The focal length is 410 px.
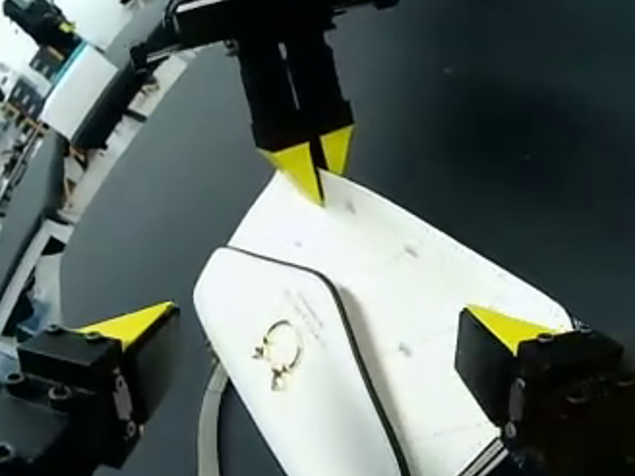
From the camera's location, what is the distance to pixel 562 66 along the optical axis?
213 mm

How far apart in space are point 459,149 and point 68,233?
1.331m

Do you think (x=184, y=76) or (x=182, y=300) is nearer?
(x=182, y=300)

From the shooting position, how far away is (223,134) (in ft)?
1.515

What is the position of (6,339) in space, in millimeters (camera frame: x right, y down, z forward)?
(-1212, 462, 1249)

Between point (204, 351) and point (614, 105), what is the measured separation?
33.8 centimetres

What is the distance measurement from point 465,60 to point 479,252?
152 mm

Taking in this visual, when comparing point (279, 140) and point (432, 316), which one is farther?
point (279, 140)

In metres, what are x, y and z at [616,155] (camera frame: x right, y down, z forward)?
(0.160, -0.037, 0.174)

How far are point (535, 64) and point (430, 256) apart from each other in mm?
168

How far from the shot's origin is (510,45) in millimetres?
247

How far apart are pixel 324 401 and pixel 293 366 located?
0.085ft

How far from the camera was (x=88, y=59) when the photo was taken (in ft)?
4.162

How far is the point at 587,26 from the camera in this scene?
0.207m

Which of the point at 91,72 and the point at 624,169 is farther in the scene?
the point at 91,72

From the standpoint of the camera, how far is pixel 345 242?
7.97 inches

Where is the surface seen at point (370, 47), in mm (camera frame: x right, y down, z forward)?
(51, -177, 353)

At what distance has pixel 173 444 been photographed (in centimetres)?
29.4

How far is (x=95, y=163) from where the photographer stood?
13.090 ft

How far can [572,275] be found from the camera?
0.172m

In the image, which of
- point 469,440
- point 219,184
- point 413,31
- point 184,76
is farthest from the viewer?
point 184,76

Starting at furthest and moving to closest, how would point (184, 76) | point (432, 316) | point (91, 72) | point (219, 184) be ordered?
1. point (91, 72)
2. point (184, 76)
3. point (219, 184)
4. point (432, 316)

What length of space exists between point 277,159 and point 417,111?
0.130 metres
